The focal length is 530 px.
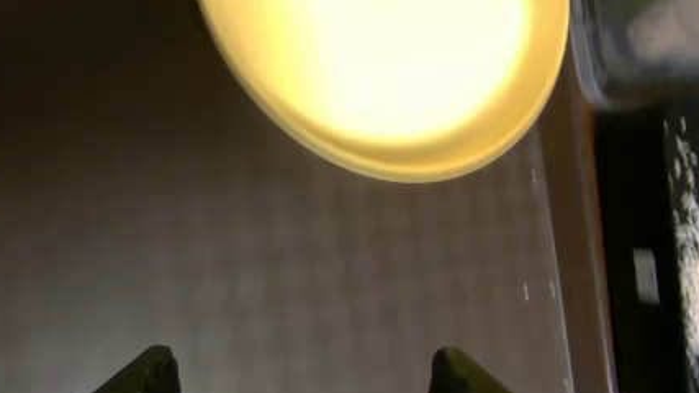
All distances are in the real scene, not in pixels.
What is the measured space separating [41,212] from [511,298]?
21.4 centimetres

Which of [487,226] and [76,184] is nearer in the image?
[76,184]

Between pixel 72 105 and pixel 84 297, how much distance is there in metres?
0.069

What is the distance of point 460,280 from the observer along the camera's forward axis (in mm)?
258

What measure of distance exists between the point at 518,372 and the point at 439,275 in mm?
68

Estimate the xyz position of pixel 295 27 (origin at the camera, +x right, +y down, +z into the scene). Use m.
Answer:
(-0.023, -0.070, 0.219)

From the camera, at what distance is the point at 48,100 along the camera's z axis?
178 mm

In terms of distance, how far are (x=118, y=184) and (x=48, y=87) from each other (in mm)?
42

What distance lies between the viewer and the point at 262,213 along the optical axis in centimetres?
21.4

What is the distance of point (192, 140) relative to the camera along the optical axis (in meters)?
0.201

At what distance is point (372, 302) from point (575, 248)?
124 mm

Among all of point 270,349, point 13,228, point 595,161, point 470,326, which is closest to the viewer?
point 13,228

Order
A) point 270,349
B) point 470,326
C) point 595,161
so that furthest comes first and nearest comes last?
point 595,161
point 470,326
point 270,349

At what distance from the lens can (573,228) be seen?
0.292 m

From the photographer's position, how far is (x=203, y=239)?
20.2 cm

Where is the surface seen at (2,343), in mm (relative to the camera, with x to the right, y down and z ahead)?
(-118, 50, 169)

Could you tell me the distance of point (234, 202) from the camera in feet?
0.684

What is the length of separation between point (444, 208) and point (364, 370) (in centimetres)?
8.2

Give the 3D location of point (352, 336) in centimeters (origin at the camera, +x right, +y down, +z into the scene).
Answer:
(0.1, 6.0, 23.1)

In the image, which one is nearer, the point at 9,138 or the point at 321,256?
the point at 9,138

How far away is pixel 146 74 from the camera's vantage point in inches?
7.62

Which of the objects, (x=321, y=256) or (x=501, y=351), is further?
(x=501, y=351)

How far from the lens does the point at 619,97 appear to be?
11.98 inches
